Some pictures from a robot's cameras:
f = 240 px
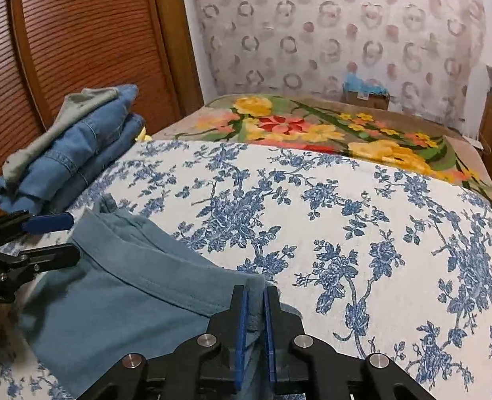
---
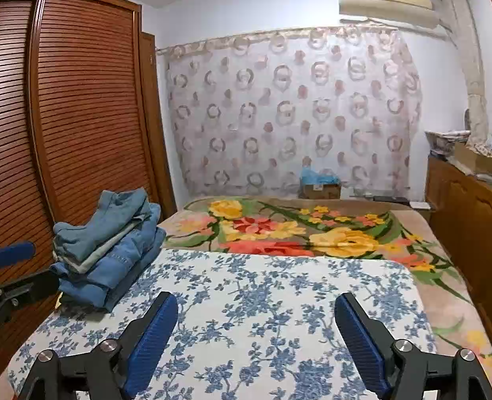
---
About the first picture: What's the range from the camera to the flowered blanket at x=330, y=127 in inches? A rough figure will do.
38 in.
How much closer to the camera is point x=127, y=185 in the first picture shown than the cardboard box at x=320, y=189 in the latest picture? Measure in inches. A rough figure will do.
57 in.
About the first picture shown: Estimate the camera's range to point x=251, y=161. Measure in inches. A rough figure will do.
13 in.
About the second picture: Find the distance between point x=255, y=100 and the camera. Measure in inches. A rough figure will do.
76 in.
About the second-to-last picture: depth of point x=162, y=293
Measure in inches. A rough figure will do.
7 in.
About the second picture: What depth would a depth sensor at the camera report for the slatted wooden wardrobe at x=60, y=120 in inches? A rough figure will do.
29 in.
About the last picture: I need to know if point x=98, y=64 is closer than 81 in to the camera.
Yes.
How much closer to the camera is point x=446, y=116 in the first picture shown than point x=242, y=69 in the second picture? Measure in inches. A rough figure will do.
24 in.
